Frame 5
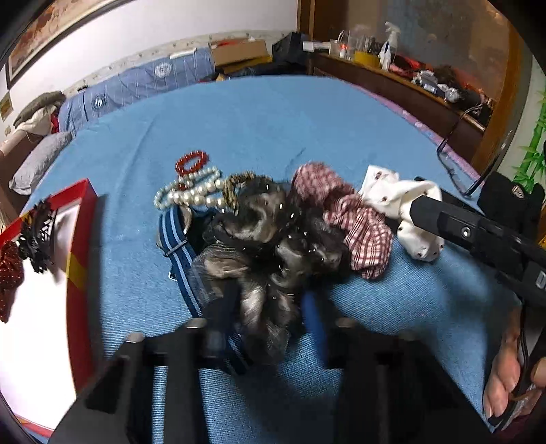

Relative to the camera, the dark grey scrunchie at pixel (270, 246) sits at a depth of 10.2 cm.
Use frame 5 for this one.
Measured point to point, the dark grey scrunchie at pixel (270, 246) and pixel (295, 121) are 27.0 cm apart.
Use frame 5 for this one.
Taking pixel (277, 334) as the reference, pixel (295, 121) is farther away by 20.6 cm.
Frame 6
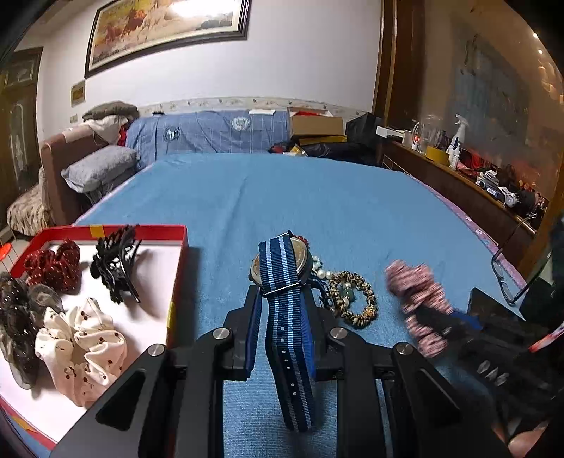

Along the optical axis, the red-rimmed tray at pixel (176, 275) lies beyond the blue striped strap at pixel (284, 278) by 6.5 cm.
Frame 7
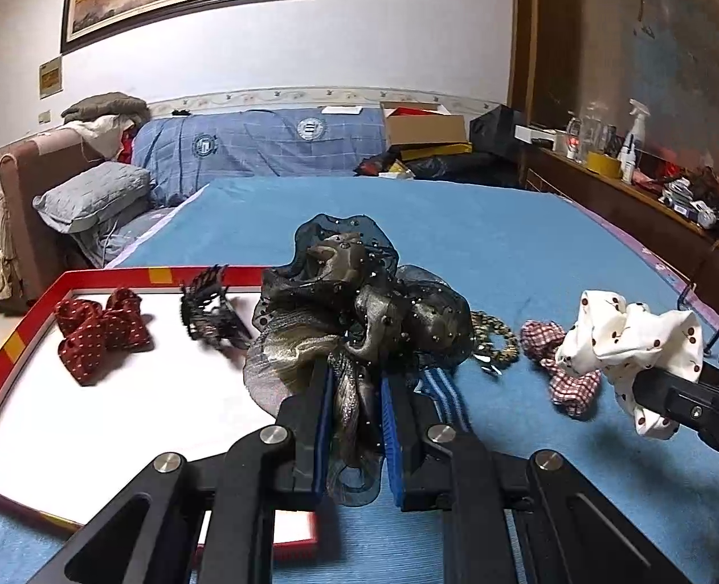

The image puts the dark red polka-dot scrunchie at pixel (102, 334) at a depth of 20.7 cm.
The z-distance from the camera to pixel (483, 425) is 22.5 cm.
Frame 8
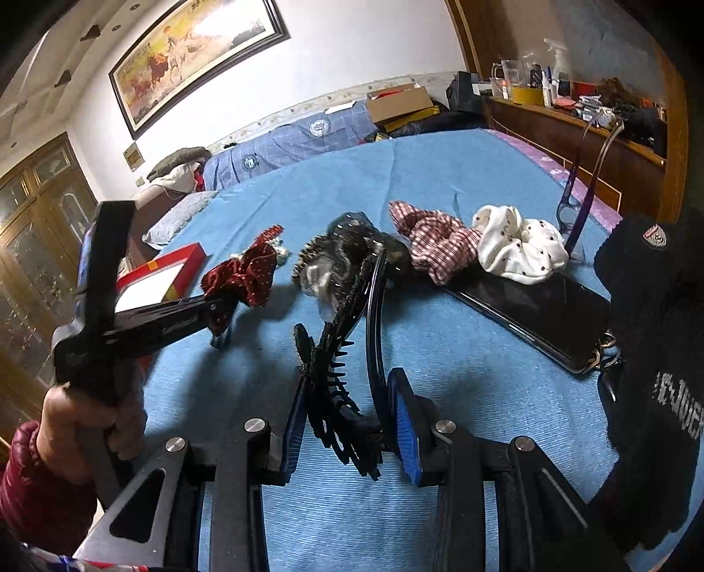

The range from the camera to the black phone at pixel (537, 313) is 15.5 cm.
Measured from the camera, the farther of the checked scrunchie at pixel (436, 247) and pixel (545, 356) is the checked scrunchie at pixel (436, 247).
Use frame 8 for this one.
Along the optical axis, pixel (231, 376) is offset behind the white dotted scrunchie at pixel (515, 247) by 4.1 cm.
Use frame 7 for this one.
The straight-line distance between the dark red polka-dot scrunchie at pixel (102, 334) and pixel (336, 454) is 21.1 cm.
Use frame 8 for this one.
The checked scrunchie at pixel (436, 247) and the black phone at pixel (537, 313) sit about 9.0 cm from each other.
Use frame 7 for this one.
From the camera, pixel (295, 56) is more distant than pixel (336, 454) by 147.8 cm.
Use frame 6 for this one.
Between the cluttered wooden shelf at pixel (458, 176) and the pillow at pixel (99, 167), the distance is 192.7 cm.
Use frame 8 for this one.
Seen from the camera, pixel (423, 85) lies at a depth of 131.3 cm.
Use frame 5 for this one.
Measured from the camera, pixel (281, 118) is 30.9 cm away.
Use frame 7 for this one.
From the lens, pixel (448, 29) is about 146.9 cm away.
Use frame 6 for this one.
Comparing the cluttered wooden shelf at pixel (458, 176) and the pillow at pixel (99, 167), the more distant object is the pillow.
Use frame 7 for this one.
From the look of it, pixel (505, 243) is 49.8 cm from the camera.
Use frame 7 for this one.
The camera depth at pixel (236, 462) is 6.8 cm.
